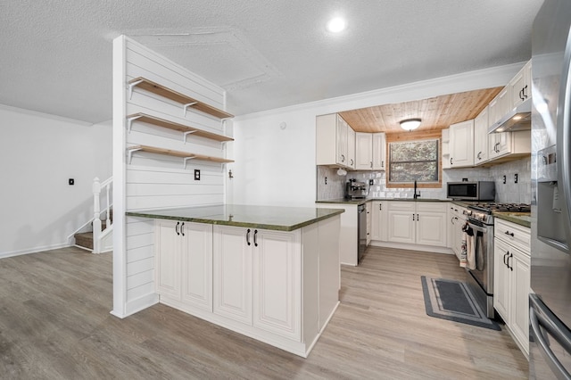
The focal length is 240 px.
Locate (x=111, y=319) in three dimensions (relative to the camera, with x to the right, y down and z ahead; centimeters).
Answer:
(-150, 112, 210)

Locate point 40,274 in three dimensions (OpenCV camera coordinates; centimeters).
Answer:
(-319, 110, 317)

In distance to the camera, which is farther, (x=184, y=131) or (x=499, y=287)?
(x=184, y=131)

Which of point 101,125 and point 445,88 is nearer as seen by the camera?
point 445,88

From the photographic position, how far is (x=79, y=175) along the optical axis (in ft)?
16.0

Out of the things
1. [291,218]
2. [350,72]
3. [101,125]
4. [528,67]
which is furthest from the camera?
[101,125]

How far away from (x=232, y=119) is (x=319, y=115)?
5.63ft

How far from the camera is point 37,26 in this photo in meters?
2.08

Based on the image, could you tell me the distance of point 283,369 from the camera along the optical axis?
153cm

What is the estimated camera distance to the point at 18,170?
412 centimetres

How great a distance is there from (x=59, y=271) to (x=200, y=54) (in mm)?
3390

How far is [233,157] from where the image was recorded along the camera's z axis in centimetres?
457

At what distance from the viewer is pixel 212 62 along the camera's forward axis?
2689 millimetres

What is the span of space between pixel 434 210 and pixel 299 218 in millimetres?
3429

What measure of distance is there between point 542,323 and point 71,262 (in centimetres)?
504

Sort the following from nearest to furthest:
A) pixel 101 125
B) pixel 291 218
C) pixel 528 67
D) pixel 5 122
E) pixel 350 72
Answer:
1. pixel 291 218
2. pixel 528 67
3. pixel 350 72
4. pixel 5 122
5. pixel 101 125

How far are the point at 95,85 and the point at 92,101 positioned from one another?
0.75m

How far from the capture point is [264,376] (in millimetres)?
1465

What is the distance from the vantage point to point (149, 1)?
1.83 m

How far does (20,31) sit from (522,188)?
17.7 ft

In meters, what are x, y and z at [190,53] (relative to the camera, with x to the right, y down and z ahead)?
(-0.98, -1.41, 2.50)

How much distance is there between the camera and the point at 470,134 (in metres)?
3.86

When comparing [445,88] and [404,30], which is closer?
[404,30]
